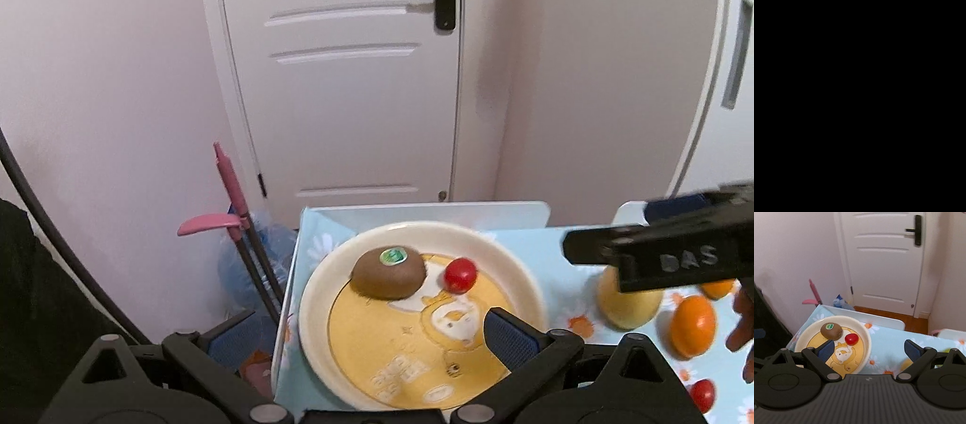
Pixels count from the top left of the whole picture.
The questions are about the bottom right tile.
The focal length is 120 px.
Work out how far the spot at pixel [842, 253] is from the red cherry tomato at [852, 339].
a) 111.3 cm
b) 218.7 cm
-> a) 111.3 cm
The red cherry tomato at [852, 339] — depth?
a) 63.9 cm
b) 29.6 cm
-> b) 29.6 cm
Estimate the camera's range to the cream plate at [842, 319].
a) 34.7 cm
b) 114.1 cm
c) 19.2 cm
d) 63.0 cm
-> a) 34.7 cm
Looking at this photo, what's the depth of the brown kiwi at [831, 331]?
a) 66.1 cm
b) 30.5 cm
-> b) 30.5 cm
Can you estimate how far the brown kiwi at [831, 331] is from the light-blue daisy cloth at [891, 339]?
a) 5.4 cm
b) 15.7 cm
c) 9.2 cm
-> b) 15.7 cm
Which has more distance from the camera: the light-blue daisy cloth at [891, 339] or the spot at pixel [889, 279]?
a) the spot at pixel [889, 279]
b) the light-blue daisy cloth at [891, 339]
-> a) the spot at pixel [889, 279]
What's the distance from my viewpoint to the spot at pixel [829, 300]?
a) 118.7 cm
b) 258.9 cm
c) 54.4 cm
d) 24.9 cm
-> a) 118.7 cm
